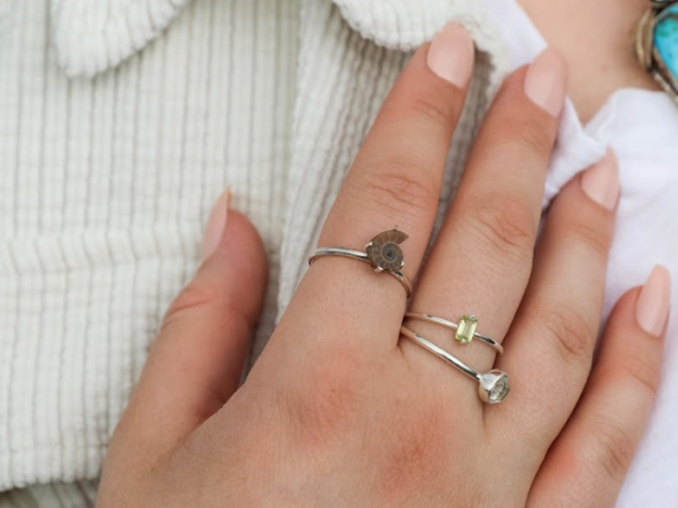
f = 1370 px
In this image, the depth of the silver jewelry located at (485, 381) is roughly 27.5 centimetres.
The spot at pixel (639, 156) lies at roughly 29.4 centimetres from the camera.
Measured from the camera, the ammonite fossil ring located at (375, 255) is 27.1 centimetres away.
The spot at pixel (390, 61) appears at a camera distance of 29.9 centimetres.
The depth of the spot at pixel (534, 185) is 29.2 centimetres.
